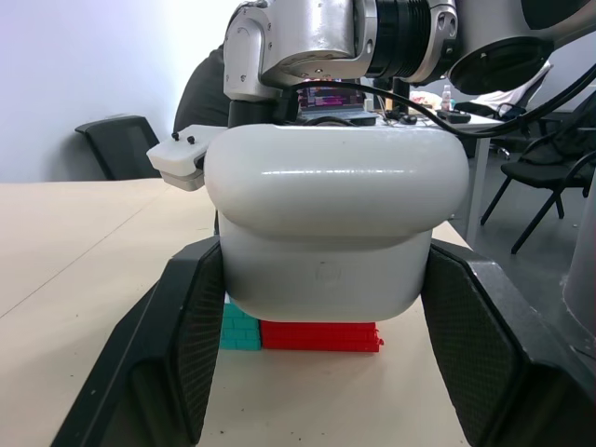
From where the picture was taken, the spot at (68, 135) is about 91.5cm away.
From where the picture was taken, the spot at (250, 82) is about 24.1cm away.
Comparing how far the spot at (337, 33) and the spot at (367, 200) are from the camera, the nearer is the spot at (367, 200).
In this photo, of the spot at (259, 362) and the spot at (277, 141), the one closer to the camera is the spot at (277, 141).
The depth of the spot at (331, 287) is 8.6cm.
